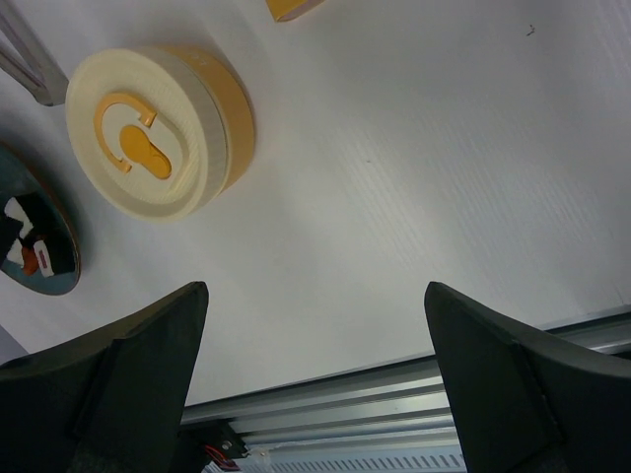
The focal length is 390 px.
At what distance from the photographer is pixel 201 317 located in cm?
14.3

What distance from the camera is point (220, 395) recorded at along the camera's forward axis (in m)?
0.51

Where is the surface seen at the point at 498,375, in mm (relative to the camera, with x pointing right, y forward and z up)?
(42, 90, -32)

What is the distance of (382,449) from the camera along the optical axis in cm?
43.0

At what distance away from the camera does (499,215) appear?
0.847ft

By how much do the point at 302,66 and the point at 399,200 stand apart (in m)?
0.11

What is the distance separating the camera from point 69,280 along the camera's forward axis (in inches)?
17.79

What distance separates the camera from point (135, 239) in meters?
0.41

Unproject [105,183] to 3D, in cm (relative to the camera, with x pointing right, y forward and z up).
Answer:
(-16.0, 28.7, 4.3)

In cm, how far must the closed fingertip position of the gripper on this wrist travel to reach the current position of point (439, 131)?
15.3

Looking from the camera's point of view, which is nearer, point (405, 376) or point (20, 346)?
point (405, 376)

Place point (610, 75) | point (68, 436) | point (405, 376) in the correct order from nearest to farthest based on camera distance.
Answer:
point (68, 436) → point (610, 75) → point (405, 376)

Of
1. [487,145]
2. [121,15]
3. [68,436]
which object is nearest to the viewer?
[68,436]

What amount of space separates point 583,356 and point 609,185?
0.20 metres

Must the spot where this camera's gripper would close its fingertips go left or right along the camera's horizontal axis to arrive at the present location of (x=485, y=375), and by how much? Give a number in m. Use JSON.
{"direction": "right", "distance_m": 0.044}

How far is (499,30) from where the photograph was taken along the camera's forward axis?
0.21 m

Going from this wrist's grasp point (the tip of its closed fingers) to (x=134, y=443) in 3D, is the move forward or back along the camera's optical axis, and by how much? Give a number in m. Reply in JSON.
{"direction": "back", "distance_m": 0.058}

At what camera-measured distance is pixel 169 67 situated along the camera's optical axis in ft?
0.75

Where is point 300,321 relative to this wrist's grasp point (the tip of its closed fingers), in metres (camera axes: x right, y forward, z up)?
(-0.017, 0.231, -0.060)

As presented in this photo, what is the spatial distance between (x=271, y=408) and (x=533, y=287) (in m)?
0.34

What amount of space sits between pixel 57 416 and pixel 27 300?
0.66 metres

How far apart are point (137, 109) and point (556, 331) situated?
1.091 feet

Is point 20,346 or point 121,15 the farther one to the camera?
point 20,346

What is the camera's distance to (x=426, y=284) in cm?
30.6

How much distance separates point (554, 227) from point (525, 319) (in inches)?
3.14

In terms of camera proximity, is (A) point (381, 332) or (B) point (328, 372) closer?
(A) point (381, 332)

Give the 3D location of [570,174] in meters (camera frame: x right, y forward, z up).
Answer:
(0.151, 0.231, 0.040)
